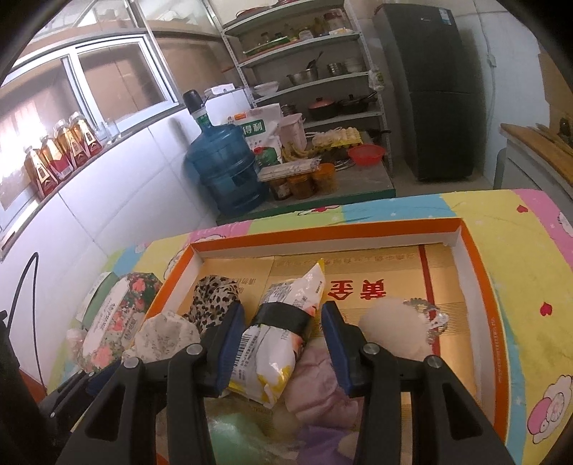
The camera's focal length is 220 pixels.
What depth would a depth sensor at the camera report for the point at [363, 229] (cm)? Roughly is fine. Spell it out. Eighteen centimetres
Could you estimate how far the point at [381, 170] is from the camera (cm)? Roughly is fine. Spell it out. Eighty-three centimetres
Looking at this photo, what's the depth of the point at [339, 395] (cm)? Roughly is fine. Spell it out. Nine centimetres
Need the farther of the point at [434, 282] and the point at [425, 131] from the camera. The point at [425, 131]
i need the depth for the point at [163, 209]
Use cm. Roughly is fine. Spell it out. Seventy-two centimetres
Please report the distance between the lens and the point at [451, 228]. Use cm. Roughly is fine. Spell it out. Fifteen centimetres
